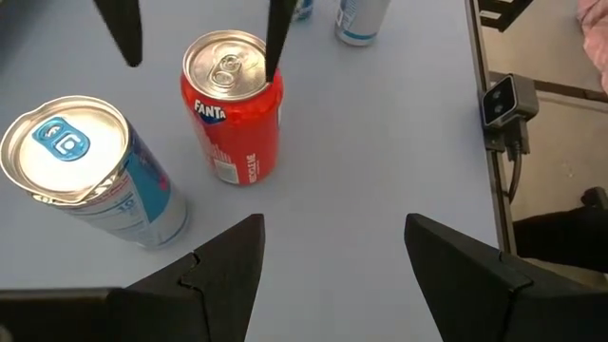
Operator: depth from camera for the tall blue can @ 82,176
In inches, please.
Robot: 5.0 in
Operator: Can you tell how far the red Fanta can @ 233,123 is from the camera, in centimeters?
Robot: 17.7 cm
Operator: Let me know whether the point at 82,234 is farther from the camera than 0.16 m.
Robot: Yes
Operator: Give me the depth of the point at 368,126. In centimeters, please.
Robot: 32.3 cm
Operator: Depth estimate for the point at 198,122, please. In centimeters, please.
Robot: 18.3 cm
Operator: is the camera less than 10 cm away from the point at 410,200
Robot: No
